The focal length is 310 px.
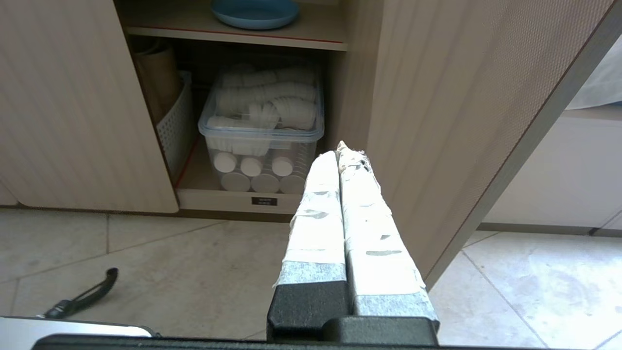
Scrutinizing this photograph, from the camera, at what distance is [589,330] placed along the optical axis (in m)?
0.756

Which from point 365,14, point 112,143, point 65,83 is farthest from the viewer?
point 112,143

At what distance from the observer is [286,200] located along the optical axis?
84.7cm

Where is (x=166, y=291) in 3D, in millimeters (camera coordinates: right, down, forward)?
(-351, 279, 748)

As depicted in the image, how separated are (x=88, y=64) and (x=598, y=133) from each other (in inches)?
41.64

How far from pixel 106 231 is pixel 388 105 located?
828 millimetres

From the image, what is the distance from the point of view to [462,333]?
732 millimetres

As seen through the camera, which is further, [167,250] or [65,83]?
[167,250]

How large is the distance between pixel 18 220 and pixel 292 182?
76.4cm

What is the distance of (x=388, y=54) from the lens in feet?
1.353

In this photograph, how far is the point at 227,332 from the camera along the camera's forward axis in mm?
687

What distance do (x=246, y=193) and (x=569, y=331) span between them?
87.4cm

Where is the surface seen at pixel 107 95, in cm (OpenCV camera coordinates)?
(-39.8, -15.7, 60.2)

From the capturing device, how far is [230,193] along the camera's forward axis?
83.8 centimetres

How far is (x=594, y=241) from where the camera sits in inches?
37.48

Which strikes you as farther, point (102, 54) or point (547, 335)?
point (547, 335)

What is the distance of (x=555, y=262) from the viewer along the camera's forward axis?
890mm
